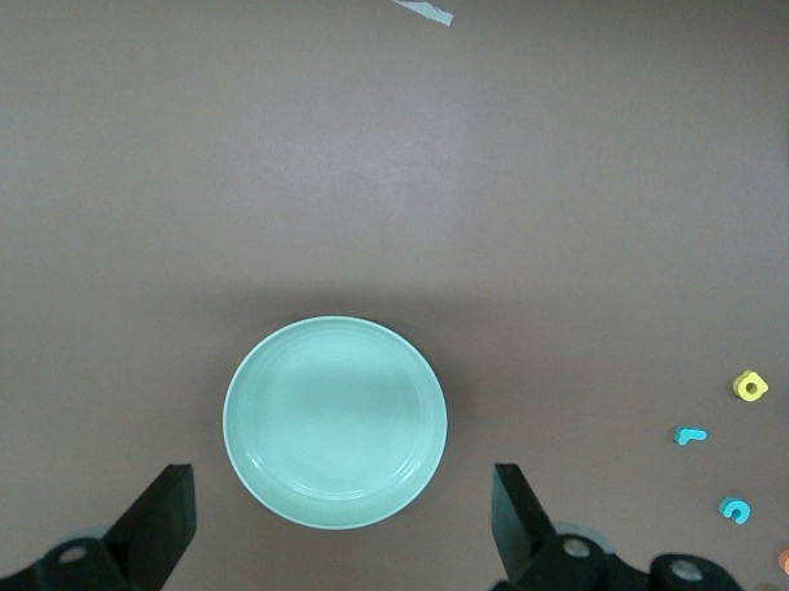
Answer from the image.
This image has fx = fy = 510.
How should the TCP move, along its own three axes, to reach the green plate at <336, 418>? left 27 millimetres, down 88 millimetres and forward 297 millimetres
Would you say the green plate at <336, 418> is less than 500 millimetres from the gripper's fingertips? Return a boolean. true
